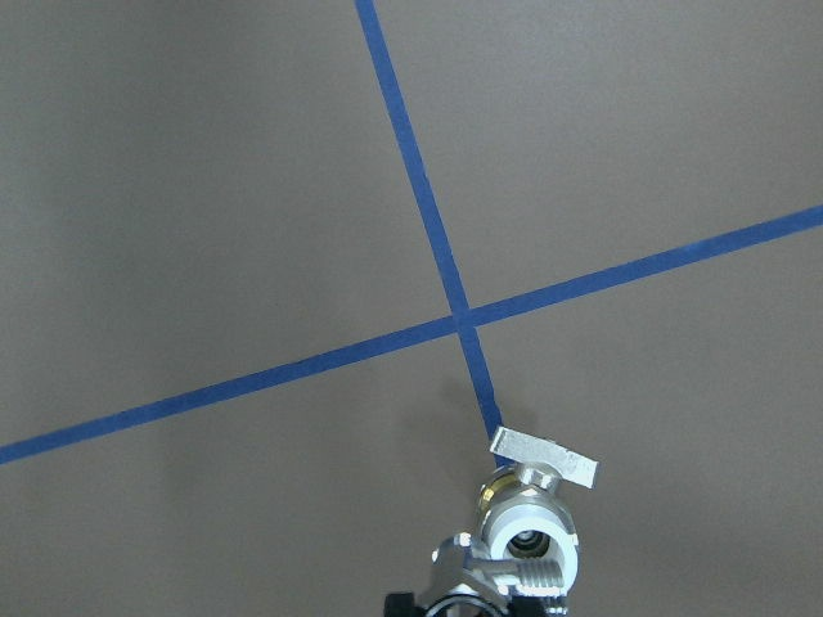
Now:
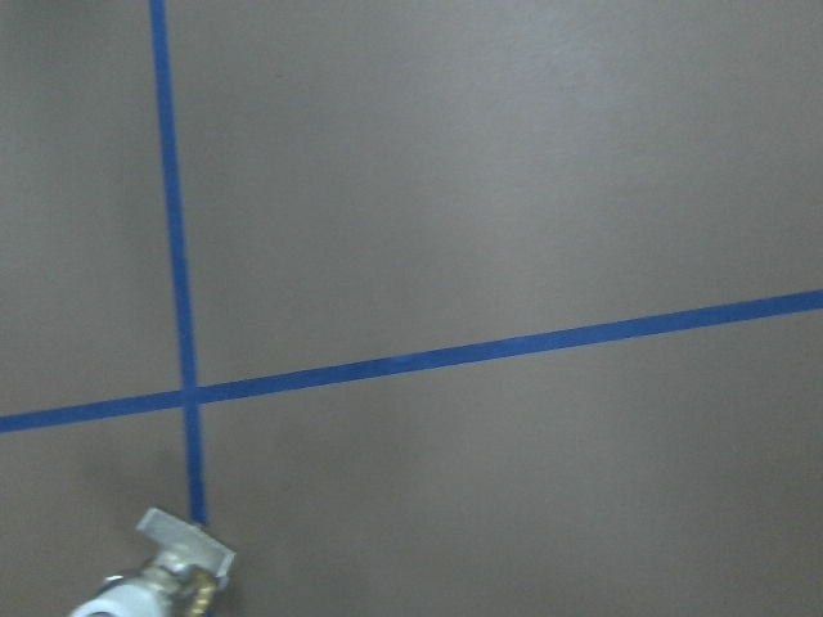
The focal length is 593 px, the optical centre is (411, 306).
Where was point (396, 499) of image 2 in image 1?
[712, 390]
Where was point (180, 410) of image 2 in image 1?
[457, 336]
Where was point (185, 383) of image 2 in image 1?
[455, 307]
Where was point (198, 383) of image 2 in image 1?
[469, 305]
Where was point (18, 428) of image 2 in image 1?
[282, 383]
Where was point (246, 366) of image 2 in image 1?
[520, 279]
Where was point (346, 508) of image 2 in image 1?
[659, 408]
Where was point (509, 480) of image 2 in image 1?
out of view
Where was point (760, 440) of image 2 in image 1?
out of view
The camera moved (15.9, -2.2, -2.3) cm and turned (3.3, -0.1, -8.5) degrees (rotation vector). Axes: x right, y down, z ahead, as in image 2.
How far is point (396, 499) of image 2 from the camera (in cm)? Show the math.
In image 1: (712, 390)
Lens distortion: small
Corrected for the turn = (712, 390) rotated by (-3.3, 0.1, 8.5) degrees = (698, 470)
Shift in x = 698 - 396 = 302 px
Pixels from centre = 698 - 411 = 287 px
Depth = (focal length * move right - pixels from centre * move ahead) / shift = (593 * 15.9 - 287 * (-2.3)) / 302 = (9428.7 - (-660.1)) / 302 = 10088.8 / 302 = 33.4 cm
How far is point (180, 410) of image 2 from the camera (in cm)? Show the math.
In image 1: (457, 336)
Lens distortion: small
Corrected for the turn = (457, 336) rotated by (-3.3, 0.1, 8.5) degrees = (451, 377)
Shift in x = 451 - 180 = 271 px
Pixels from centre = 451 - 411 = 40 px
Depth = (focal length * move right - pixels from centre * move ahead) / shift = (593 * 15.9 - 40 * (-2.3)) / 271 = (9428.7 - (-92)) / 271 = 9520.7 / 271 = 35.1 cm
